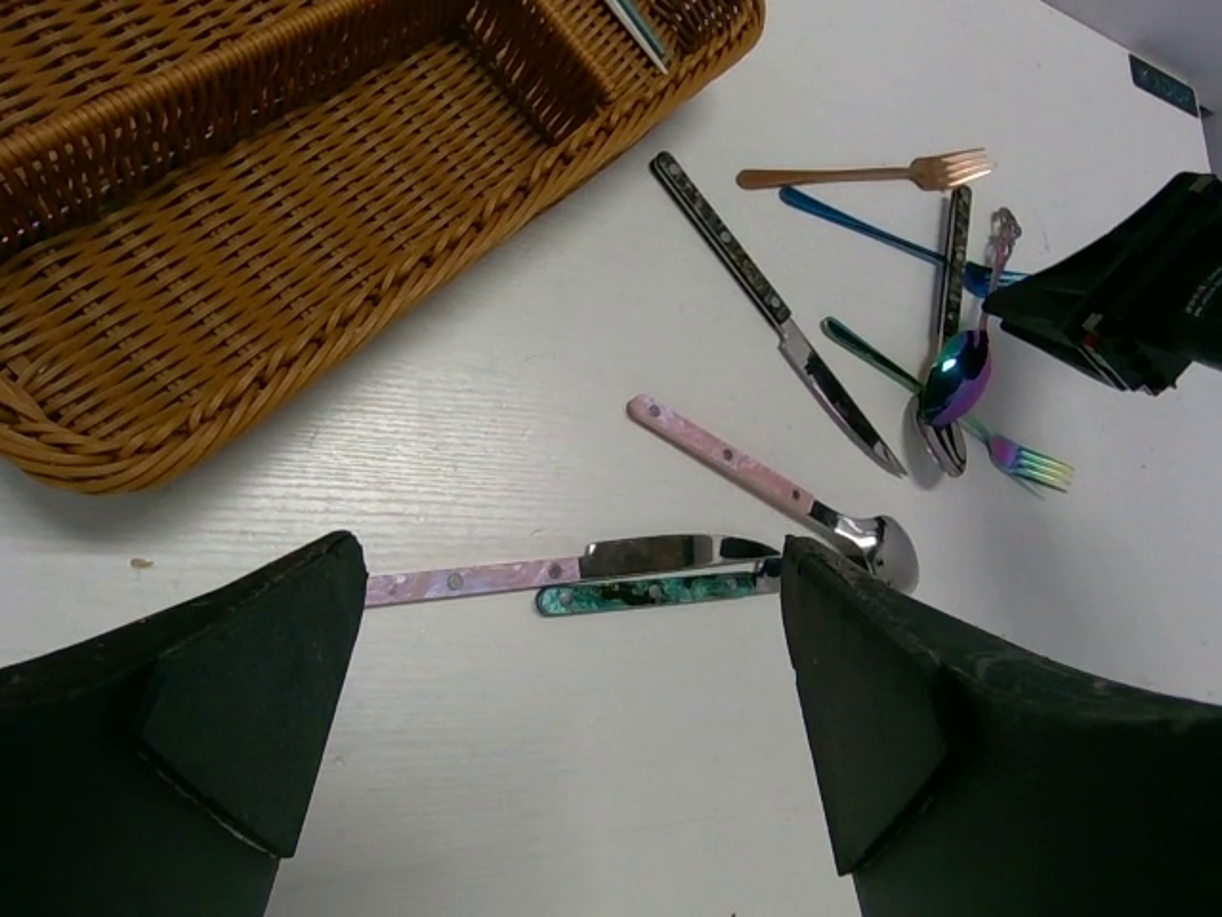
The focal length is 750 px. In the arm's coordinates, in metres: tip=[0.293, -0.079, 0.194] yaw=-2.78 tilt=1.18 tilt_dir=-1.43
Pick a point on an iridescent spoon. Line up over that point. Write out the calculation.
Iridescent spoon: pixel (961, 371)
Going straight down, the gripper lands at: (381, 602)
Error right in the picture ≈ 0.336 m
Error up in the picture ≈ 0.149 m
Picture right, in the arm's axes = (cos(yaw), sin(yaw)) = (cos(-2.78), sin(-2.78)) = (-0.935, -0.354)
Picture up, in the arm's axes = (-sin(yaw), cos(yaw)) = (0.354, -0.935)
Move = error right × picture right + error up × picture up = 0.336 × (-0.935, -0.354) + 0.149 × (0.354, -0.935) = (-0.261, -0.258) m
Target = tip + move = (0.293, -0.079) + (-0.261, -0.258) = (0.032, -0.337) m
Length of the move = √((-0.261)² + (-0.258)²) = 0.367 m
Lined up before moving (within 0.02 m)? 0.367 ≥ 0.02, so no
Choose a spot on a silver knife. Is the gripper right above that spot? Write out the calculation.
Silver knife: pixel (799, 354)
Going straight down, the gripper lands at: (381, 602)
Error right in the picture ≈ 0.223 m
Error up in the picture ≈ 0.146 m
Picture right, in the arm's axes = (cos(yaw), sin(yaw)) = (cos(-2.78), sin(-2.78)) = (-0.935, -0.354)
Picture up, in the arm's axes = (-sin(yaw), cos(yaw)) = (0.354, -0.935)
Move = error right × picture right + error up × picture up = 0.223 × (-0.935, -0.354) + 0.146 × (0.354, -0.935) = (-0.157, -0.215) m
Target = tip + move = (0.293, -0.079) + (-0.157, -0.215) = (0.136, -0.294) m
Length of the move = √((-0.157)² + (-0.215)²) = 0.266 m
Lined up (within 0.02 m)? 0.266 ≥ 0.02, so no
